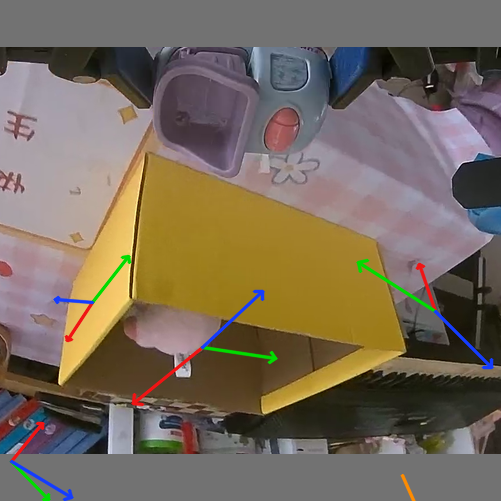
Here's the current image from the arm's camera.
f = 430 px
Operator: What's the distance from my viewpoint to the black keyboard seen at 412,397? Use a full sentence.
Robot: The black keyboard seen at 412,397 appears at a camera distance of 870 millimeters.
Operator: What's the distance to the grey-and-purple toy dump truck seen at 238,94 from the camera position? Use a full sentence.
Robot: Looking through the camera, the grey-and-purple toy dump truck seen at 238,94 is about 114 millimeters away.
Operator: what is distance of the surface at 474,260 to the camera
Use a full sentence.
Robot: The surface at 474,260 appears at a camera distance of 1336 millimeters.
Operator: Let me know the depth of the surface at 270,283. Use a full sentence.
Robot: The distance between the lens and the surface at 270,283 is 301 millimeters.
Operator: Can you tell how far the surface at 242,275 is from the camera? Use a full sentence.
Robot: From where the picture was taken, the surface at 242,275 is about 290 millimeters away.
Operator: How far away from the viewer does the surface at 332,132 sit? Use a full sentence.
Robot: From where the picture was taken, the surface at 332,132 is about 325 millimeters away.
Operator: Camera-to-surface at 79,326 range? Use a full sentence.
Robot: The z-distance from the camera to the surface at 79,326 is 349 millimeters.
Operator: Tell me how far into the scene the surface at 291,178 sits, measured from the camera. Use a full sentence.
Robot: Measured from the camera, the surface at 291,178 is 337 millimeters away.
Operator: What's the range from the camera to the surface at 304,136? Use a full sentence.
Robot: The distance from the camera to the surface at 304,136 is 126 millimeters.
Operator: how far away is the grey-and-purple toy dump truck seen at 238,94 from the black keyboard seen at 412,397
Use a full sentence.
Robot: The black keyboard seen at 412,397 and the grey-and-purple toy dump truck seen at 238,94 are 913 millimeters apart.
